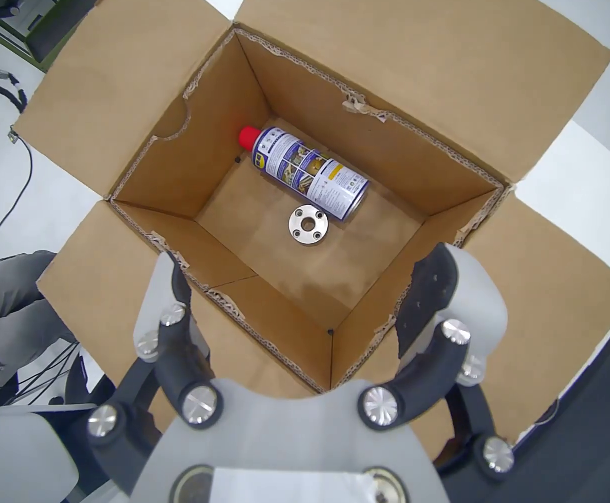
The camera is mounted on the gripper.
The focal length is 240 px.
<question>The spot at (380,335) from the box located at (439,85), distance? Tell me briefly.</question>
<answer>My estimate is 21.7 cm.</answer>
<question>Find the difference in distance from the camera, the spot at (290,179) versus the box located at (439,85). Tell me briefly.</question>
<answer>Estimated 12.7 cm.</answer>
<question>which is nearer, the spot at (380,335) or the spot at (109,191)
Tell me briefly.</question>
<answer>The spot at (380,335) is closer.</answer>
<question>What is the distance between the camera and the spot at (155,342)? Tell me briefly.</question>
<answer>About 7.7 cm from the camera.</answer>
